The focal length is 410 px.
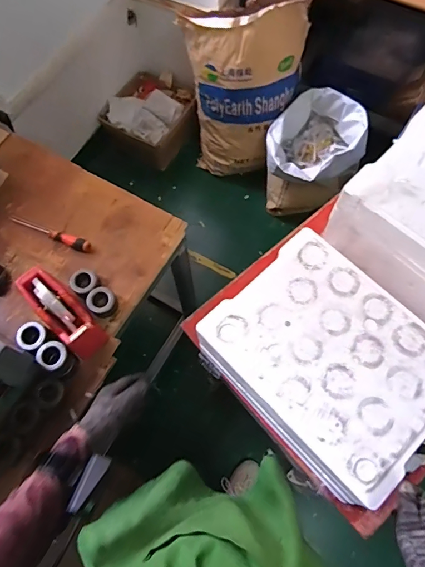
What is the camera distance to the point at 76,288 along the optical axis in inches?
35.56

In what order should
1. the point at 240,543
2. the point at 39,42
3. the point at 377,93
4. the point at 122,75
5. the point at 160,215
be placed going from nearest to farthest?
1. the point at 240,543
2. the point at 160,215
3. the point at 39,42
4. the point at 377,93
5. the point at 122,75

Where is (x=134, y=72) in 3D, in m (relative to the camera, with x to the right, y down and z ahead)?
(-0.350, -0.950, 1.837)

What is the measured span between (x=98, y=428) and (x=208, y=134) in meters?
1.368

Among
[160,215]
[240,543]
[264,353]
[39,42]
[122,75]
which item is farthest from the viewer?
[122,75]

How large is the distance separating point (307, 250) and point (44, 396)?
58.6cm

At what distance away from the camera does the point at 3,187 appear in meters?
1.045

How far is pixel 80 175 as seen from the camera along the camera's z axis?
1045 millimetres

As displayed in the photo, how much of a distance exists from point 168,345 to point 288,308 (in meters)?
0.847

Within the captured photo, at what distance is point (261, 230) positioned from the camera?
1811mm

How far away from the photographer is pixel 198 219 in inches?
74.84

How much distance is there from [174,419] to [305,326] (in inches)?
36.98

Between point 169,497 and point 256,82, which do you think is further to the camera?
point 256,82

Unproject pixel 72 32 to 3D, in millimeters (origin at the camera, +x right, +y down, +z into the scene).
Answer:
(-497, -887, 1440)

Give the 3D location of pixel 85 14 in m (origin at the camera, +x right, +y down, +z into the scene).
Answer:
(-0.447, -0.951, 1.439)

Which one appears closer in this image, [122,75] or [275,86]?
[275,86]

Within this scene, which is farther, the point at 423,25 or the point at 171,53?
the point at 423,25

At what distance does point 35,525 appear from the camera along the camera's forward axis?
1.522 ft

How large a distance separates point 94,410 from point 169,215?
54.0 centimetres

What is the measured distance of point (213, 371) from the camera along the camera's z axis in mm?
838

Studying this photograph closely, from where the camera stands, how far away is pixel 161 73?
1.783 meters

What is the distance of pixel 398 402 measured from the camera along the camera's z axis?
24.85 inches

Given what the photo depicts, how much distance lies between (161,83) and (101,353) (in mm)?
1388
